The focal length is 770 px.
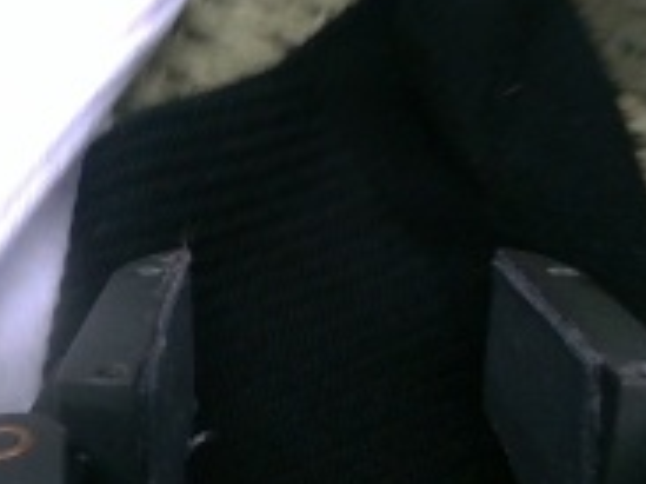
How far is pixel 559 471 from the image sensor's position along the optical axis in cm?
8.1

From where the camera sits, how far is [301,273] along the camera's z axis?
111 mm

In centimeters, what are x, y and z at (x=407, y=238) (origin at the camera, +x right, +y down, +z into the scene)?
(1.2, 0.0, 11.6)

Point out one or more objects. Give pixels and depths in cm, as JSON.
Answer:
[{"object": "black sock", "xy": [365, 277], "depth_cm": 11.2}]

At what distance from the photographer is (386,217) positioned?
11.7cm

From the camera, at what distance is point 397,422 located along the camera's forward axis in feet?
0.336

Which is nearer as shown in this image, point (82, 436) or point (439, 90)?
point (82, 436)

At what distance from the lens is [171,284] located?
92 mm

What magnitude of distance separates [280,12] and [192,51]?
19 mm

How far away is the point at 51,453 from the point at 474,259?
0.069 metres

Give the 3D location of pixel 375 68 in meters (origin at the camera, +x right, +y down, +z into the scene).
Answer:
(0.008, -0.028, 0.126)

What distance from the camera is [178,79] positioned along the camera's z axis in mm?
151

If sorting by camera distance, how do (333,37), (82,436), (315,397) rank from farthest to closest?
(333,37)
(315,397)
(82,436)

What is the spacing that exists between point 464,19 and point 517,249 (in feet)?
0.111

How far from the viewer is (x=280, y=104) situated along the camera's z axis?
121 millimetres

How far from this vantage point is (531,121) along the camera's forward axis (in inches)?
4.44

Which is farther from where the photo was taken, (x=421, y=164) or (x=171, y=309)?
(x=421, y=164)
